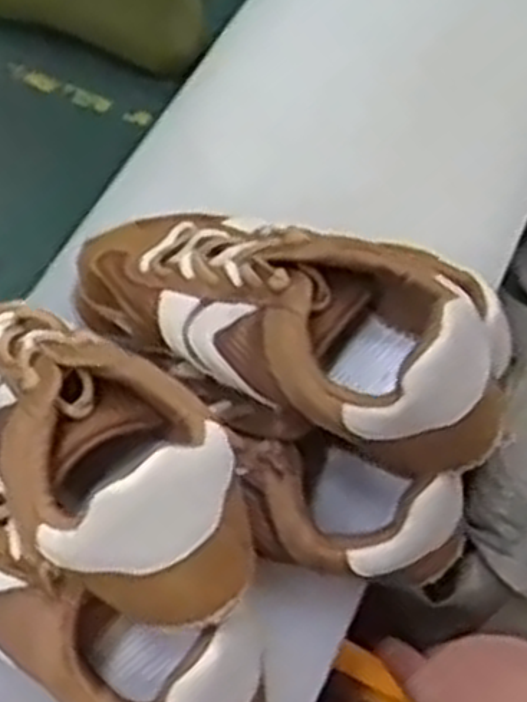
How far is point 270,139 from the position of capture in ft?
3.994

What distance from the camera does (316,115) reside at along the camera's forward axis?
117.2 cm

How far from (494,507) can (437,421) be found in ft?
0.646

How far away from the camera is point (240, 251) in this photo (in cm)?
54.1

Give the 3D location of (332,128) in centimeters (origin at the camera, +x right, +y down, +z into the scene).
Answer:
(7.0, -22.9, 117.2)

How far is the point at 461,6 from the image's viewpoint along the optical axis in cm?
101.0

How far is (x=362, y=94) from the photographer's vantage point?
1.128m

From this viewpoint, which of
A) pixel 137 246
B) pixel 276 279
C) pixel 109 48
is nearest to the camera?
pixel 276 279

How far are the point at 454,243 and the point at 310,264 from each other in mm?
709

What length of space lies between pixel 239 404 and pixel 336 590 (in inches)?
3.97

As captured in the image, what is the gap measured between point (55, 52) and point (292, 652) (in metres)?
0.488

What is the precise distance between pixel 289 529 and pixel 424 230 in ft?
2.388

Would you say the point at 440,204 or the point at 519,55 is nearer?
the point at 519,55

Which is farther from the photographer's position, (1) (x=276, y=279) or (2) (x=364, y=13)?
(2) (x=364, y=13)

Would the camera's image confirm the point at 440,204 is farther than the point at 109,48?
Yes

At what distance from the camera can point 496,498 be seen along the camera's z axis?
25.86 inches

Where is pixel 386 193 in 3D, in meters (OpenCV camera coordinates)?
(0.128, -0.165, 1.195)

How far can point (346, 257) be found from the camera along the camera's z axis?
20.28 inches

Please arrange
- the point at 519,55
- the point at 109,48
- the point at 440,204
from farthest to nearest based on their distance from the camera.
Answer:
the point at 440,204 → the point at 519,55 → the point at 109,48

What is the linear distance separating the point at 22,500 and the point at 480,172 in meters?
0.776

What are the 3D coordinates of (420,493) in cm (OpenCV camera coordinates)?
(7.3, 6.7, 52.8)

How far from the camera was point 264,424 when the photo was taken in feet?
1.788

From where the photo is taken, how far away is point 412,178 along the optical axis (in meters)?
1.169
